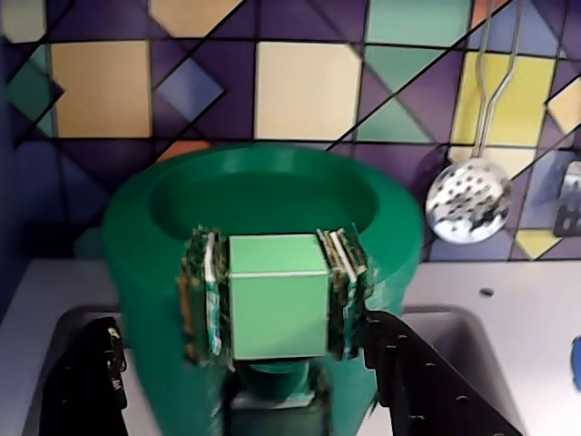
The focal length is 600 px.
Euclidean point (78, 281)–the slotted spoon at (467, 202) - 24.2 centimeters
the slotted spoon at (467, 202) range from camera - 35.1 centimeters
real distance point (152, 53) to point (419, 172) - 17.1 centimeters
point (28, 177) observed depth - 34.2 centimeters
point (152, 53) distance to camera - 31.1 centimeters
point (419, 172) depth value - 36.6 centimeters
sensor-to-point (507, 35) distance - 33.0 centimeters
